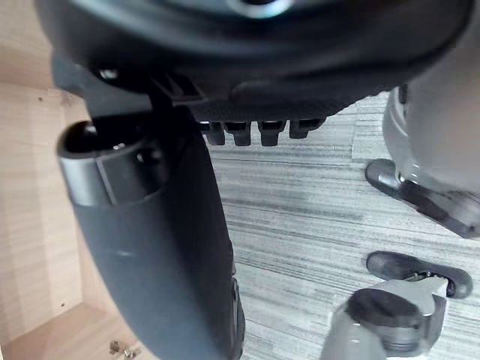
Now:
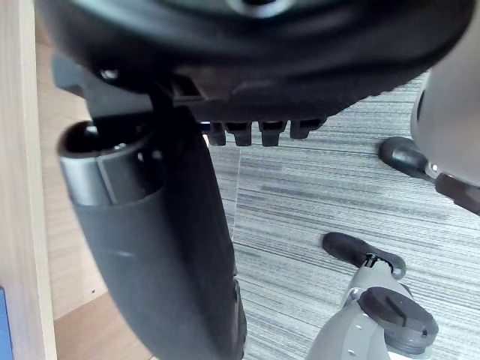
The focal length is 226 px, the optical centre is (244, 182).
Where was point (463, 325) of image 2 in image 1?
hidden
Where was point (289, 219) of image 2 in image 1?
[232, 226]
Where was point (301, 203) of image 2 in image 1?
[241, 211]
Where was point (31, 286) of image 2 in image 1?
out of view
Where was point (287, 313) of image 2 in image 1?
hidden
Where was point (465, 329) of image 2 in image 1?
hidden
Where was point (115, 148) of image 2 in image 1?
on the gripper
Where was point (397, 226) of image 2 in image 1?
[321, 227]
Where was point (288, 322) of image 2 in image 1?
hidden
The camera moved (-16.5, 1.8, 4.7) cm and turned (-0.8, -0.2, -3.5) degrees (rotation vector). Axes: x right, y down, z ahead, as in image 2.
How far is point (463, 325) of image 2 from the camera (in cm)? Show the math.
In image 1: hidden, so can't triangulate
Depth by eye ≈ 49.0 cm
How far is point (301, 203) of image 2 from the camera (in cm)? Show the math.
In image 1: (241, 211)
Lens distortion: small
Corrected for the turn = (241, 211) rotated by (0.8, 0.2, 3.5) degrees = (240, 208)
Parallax in x = 240 - 301 = -61 px
Pixels from centre = 240 - 244 = -4 px
Depth = (focal length × move right - pixels from centre × move ahead) / parallax = (226 × (-16.5) - (-4) × 4.7) / (-61) = (-3729 - (-18.8)) / (-61) = -3710.2 / (-61) = 60.8 cm
